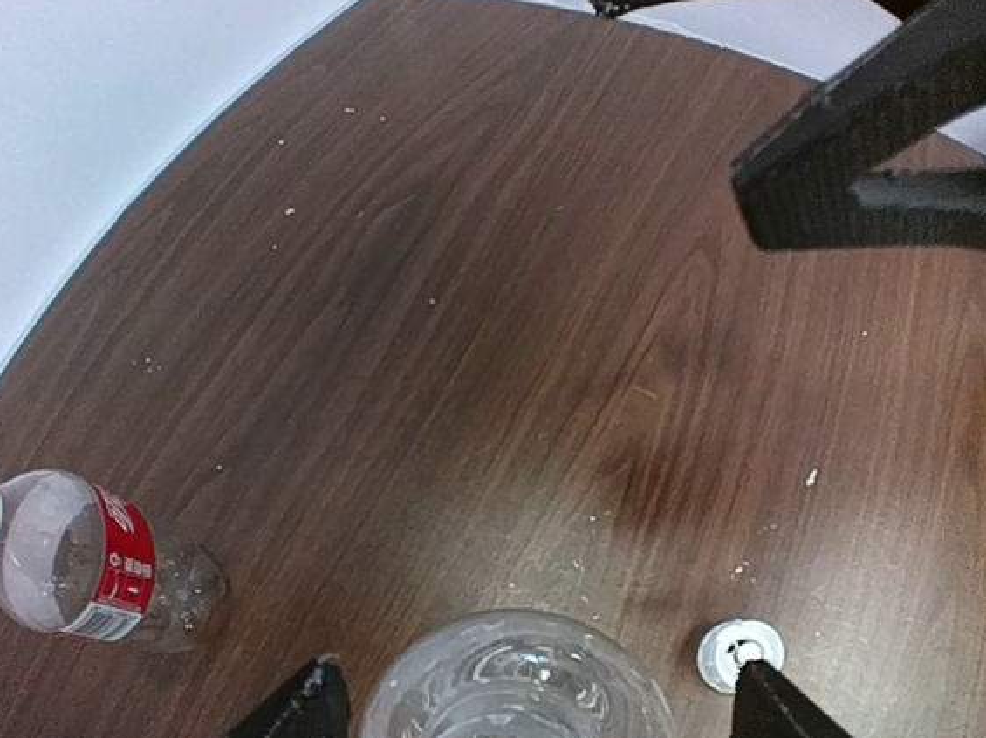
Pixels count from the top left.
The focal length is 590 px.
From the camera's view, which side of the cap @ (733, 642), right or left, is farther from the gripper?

Right

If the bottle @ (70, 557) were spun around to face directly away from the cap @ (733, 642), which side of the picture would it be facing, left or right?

Left

